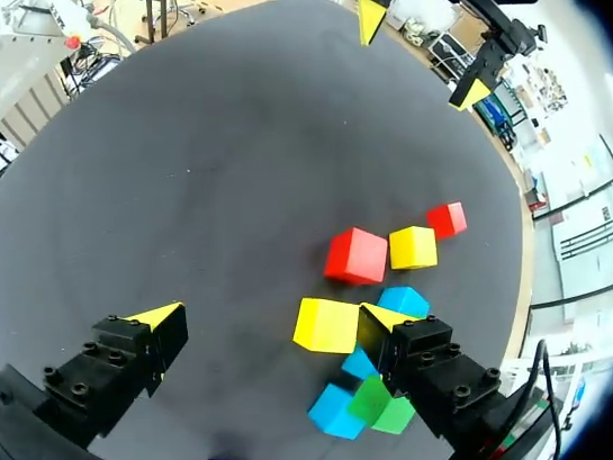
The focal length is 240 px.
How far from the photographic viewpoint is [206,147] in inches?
6.09

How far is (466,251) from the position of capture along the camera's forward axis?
24.0cm

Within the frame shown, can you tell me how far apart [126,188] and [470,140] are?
488mm

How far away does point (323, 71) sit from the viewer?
0.737 ft

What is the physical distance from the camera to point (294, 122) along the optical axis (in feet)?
0.620

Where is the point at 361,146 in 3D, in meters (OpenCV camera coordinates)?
(0.053, -0.078, 0.211)

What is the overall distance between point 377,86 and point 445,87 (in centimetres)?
25.4

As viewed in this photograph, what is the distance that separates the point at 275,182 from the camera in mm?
168

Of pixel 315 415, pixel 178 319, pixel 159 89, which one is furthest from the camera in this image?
pixel 159 89

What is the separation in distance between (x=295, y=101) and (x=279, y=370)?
0.219 m

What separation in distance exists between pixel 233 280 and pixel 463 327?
255mm

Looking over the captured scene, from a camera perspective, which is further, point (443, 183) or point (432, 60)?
point (432, 60)

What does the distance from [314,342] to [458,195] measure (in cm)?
26.0

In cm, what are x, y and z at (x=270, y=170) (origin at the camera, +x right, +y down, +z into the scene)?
(-2.6, -4.4, 16.9)

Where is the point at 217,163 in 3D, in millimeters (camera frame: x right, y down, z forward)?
(-62, -47, 155)

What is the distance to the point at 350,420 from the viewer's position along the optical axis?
0.115 m

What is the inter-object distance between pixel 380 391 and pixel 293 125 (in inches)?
8.06

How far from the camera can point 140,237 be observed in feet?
0.405

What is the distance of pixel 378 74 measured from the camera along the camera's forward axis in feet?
0.874

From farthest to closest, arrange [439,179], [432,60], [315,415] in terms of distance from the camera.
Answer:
[432,60] → [439,179] → [315,415]

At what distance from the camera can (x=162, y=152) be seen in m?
0.141

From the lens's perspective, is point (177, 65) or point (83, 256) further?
point (177, 65)

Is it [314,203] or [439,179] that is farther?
[439,179]
